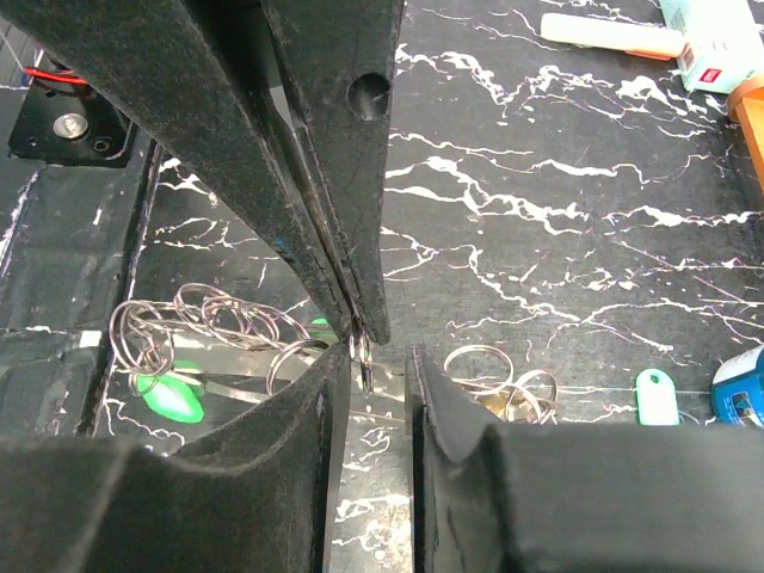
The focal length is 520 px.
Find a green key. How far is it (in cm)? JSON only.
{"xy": [655, 387], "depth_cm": 30.5}
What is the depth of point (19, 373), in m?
0.27
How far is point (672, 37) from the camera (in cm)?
42.4
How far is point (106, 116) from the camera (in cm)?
33.6
